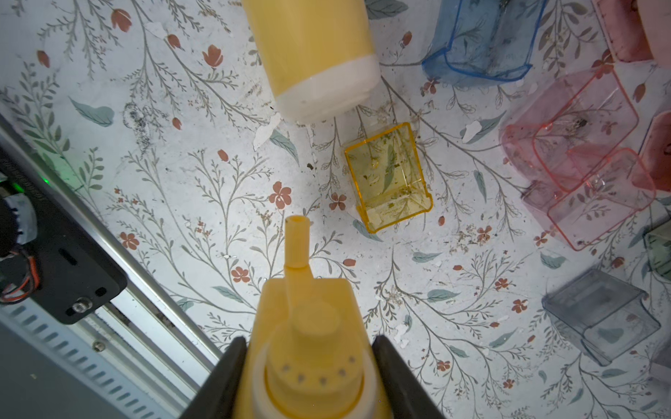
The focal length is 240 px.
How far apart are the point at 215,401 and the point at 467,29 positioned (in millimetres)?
227

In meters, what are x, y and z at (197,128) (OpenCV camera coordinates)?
(-0.099, -0.054, 0.166)

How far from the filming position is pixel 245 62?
0.519 ft

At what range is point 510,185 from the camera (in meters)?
0.212

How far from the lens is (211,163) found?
0.175m

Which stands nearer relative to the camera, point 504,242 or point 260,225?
point 260,225

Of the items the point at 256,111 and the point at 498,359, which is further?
the point at 498,359

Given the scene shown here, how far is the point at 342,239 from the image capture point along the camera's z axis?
209 mm

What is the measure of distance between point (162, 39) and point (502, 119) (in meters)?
0.243

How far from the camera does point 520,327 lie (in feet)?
0.872

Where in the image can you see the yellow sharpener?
(305,296)

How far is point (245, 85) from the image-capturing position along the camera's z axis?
162mm

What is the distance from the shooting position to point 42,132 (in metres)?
0.154

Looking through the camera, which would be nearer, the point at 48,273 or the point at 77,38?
the point at 77,38

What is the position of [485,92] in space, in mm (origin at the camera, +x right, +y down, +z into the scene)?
(108, -79, 186)

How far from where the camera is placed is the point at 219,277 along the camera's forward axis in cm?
20.6

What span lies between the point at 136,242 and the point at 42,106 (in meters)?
0.104

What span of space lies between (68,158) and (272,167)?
14.6 cm
